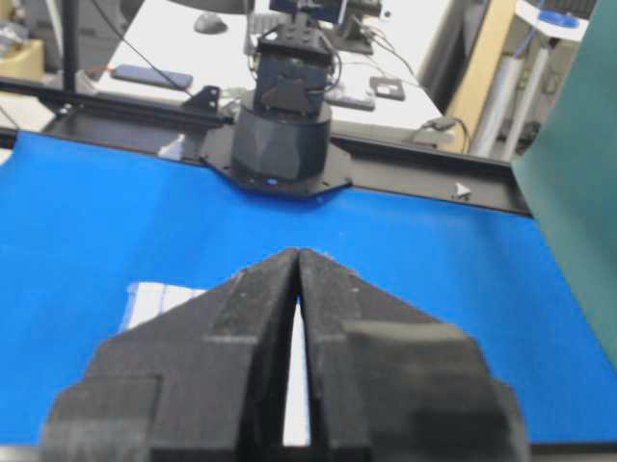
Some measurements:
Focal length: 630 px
Query: Find the distance between the surface at [204, 279] and the camera. Give it in cm.
Result: ~62.2 centimeters
Query: What's the distance between the surface at [132, 165] and the surface at [141, 250], in cm?
Result: ~19.6 centimeters
Query: Next: depth of the surface at [104, 52] minus depth of the surface at [132, 165]. Give it in cm.
Result: ~179.0 centimeters
Query: Is the surface at [21, 436] less than 100 centimeters out from the lens? Reply YES or NO.
Result: YES
Query: Depth estimate for the surface at [72, 218], please. Give it in cm.
Result: ~67.5 centimeters
Query: Find the real distance, not the image one, between the surface at [204, 279] and the surface at [72, 218]. Give it in cm.
Result: ~17.2 centimeters
